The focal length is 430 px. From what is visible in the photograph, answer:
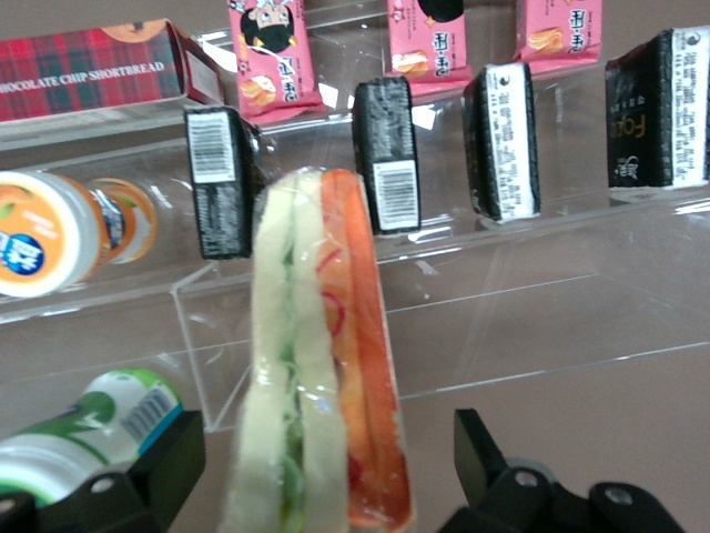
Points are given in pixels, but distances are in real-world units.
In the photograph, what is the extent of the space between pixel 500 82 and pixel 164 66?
0.175 m

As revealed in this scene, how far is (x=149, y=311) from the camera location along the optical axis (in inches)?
13.96

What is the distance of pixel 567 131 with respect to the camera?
13.29 inches

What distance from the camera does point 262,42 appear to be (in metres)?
0.268

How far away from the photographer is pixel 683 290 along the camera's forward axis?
0.360 metres

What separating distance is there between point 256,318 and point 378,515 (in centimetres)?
7.7

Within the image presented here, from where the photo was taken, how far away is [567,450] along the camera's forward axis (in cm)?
38.3

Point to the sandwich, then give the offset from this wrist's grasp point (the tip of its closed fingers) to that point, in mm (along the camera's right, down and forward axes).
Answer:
(322, 366), offset (-3, -19, -9)

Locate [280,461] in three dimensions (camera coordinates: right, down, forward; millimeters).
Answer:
(-24, 58, 128)

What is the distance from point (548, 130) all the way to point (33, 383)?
0.480m

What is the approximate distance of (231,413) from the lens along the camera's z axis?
0.264 metres

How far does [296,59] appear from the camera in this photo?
0.271m

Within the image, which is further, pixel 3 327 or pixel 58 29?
pixel 3 327

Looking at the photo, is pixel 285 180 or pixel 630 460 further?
pixel 630 460

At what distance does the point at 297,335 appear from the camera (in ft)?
0.497

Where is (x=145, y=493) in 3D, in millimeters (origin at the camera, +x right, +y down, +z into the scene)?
(-53, 56, 105)

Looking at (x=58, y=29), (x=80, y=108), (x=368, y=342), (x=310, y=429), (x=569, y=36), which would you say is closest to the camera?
(x=310, y=429)

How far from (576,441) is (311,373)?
1.116 ft
